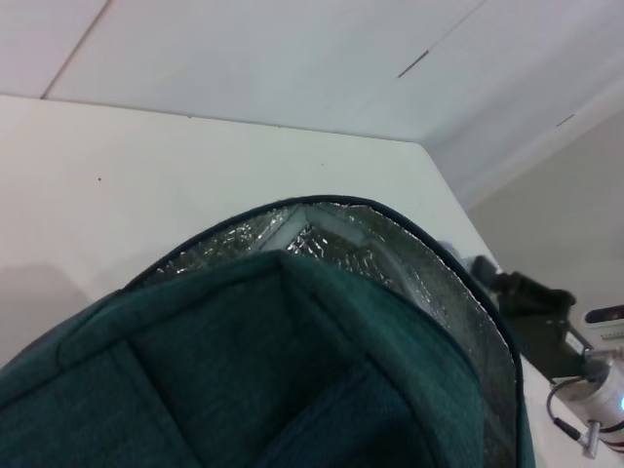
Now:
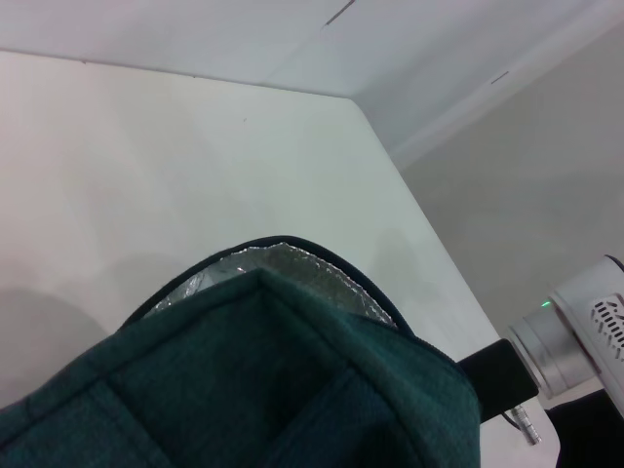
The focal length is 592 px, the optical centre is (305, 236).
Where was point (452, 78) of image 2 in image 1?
[518, 122]
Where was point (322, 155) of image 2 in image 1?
[392, 196]
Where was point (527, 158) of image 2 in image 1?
[596, 200]
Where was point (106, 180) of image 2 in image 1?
[208, 219]
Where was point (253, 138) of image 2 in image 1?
[330, 181]
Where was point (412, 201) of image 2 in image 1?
[479, 241]
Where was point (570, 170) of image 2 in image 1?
out of view
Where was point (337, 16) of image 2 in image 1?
[409, 69]
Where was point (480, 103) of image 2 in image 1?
[546, 146]
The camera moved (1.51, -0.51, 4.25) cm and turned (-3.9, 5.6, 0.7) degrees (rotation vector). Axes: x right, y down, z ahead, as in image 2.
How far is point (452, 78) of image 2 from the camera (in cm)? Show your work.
Match in image 1: (518, 122)
Lens distortion: small
With the camera's turn undone = (518, 122) rotated by (3.9, -5.6, -0.7) degrees = (456, 81)
Disparity in x = 456 - 452 = 4 px, too small to triangulate
Estimated depth ~ 100.6 cm
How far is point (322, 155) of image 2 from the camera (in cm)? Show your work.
Match in image 1: (392, 196)
Lens distortion: small
With the camera's turn undone = (392, 196) rotated by (3.9, -5.6, -0.7) degrees = (333, 155)
Disparity in x = 333 - 322 = 11 px
Pixels from centre = 333 - 305 = 28 px
Depth = (focal length * move right - pixels from centre * move ahead) / disparity = (592 * 1.51 - 28 * 4.25) / 11 = (893.92 - 119) / 11 = 774.92 / 11 = 70.4 cm
